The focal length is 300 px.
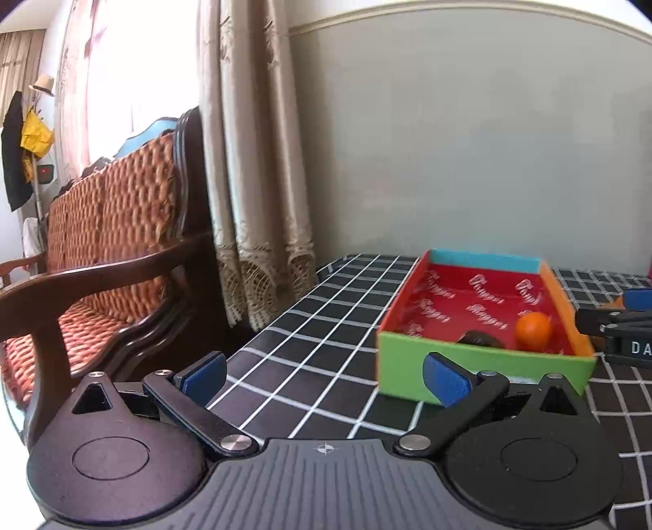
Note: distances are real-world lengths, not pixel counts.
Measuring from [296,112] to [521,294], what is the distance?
540 mm

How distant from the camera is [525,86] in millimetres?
401

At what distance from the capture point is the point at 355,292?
44.1 centimetres

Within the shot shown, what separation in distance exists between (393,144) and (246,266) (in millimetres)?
391

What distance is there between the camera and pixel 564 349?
0.683 ft

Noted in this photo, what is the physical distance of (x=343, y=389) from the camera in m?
0.250

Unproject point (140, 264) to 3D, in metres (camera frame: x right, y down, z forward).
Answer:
(-0.353, -0.031, 0.503)

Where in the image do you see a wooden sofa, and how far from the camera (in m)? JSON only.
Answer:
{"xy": [114, 245], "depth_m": 0.788}

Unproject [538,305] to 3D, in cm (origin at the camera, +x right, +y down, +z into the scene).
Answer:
(28.2, 3.2, 33.4)

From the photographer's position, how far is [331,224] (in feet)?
2.257

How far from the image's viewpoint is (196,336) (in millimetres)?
683

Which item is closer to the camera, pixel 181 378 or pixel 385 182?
pixel 181 378

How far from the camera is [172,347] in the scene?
619mm

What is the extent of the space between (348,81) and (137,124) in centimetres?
101.7

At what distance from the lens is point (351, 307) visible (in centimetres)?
39.9

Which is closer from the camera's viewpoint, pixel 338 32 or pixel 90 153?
pixel 338 32

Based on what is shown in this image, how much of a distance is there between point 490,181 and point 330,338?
0.440 meters

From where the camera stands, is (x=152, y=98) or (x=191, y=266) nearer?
(x=191, y=266)
